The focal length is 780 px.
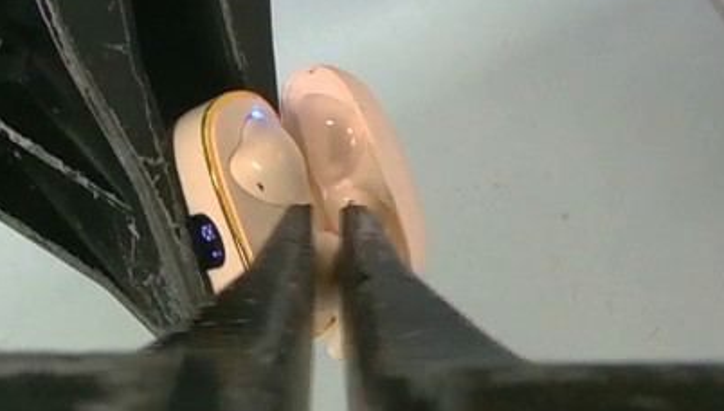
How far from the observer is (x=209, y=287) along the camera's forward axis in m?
0.16

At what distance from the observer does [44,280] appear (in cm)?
48.6

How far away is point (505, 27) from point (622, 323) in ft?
0.80

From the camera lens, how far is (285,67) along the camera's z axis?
564mm

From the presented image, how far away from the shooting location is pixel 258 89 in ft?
0.59

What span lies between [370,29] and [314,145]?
0.45 metres

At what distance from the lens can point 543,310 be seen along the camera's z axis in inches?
22.38

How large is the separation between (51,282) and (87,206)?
0.35 metres

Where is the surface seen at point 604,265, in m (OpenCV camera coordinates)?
(0.180, 0.044, 0.591)

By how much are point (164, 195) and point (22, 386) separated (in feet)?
0.41

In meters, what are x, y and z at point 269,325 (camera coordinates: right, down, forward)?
(-0.011, 0.013, 0.089)

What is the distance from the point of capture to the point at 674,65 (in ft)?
2.17

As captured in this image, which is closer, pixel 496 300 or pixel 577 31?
pixel 496 300

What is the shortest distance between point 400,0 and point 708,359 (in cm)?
35.6

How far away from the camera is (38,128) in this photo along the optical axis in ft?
0.55

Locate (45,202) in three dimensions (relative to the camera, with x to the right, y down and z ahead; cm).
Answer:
(-7.4, -0.1, 17.9)

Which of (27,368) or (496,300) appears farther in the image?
(496,300)

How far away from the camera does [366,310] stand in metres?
0.10

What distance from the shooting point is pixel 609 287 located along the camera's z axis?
587mm

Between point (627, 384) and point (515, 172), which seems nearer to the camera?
point (627, 384)

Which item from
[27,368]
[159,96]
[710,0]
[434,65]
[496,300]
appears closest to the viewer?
[27,368]

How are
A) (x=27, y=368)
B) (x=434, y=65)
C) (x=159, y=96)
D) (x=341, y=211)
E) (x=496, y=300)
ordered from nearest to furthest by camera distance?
(x=27, y=368) < (x=341, y=211) < (x=159, y=96) < (x=496, y=300) < (x=434, y=65)
